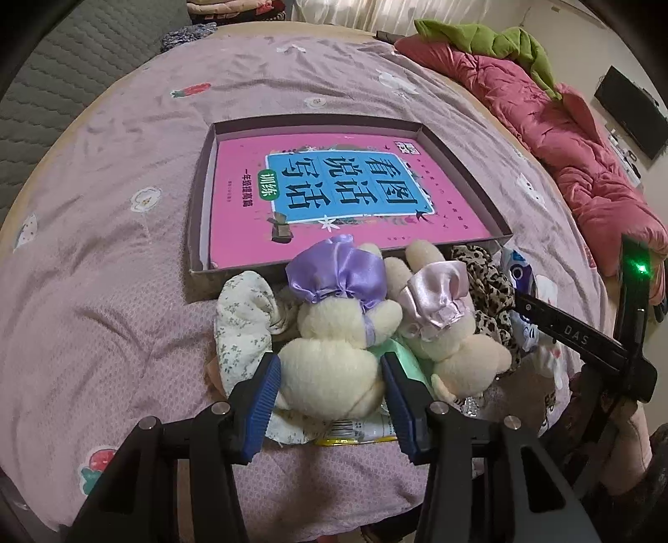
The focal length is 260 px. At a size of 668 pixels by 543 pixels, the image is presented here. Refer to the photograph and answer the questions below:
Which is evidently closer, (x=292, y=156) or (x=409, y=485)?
(x=409, y=485)

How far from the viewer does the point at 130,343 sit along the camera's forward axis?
14.7cm

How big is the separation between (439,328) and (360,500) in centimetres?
13.8

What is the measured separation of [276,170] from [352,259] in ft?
0.585

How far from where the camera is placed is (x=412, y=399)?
0.077 m

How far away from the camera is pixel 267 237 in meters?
0.208

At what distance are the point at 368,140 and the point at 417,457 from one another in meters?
0.360

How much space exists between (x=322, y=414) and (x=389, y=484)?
107mm

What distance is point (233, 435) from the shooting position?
6.3 centimetres

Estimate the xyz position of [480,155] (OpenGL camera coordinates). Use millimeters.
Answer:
(268, 247, -356)

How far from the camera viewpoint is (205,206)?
20.4 cm

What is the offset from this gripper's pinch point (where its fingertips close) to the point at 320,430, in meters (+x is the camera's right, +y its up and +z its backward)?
(-0.007, -0.049, -0.009)

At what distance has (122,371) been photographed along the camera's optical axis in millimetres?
140

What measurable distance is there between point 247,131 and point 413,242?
0.259 metres

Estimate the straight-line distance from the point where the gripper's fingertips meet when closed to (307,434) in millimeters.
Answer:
49

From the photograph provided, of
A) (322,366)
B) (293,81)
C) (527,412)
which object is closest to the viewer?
(322,366)

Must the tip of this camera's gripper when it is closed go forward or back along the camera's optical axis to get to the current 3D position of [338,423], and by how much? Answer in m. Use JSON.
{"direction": "forward", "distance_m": 0.022}

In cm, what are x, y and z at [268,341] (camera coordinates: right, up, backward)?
(-3.5, -2.6, -13.5)

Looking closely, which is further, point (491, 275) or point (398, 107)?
point (398, 107)

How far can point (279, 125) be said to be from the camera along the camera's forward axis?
0.276 m

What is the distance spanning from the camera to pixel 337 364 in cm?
10.7

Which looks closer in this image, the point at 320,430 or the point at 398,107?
the point at 320,430

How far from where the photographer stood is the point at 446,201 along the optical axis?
0.270 m

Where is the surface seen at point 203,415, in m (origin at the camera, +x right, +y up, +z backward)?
(-0.040, -0.038, -0.066)

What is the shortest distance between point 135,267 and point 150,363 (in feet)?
0.296

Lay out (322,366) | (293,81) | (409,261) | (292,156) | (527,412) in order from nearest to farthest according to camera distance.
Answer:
(322,366), (409,261), (527,412), (292,156), (293,81)

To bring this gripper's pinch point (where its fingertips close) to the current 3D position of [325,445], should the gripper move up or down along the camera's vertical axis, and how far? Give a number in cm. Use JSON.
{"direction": "down", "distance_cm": 6.9}
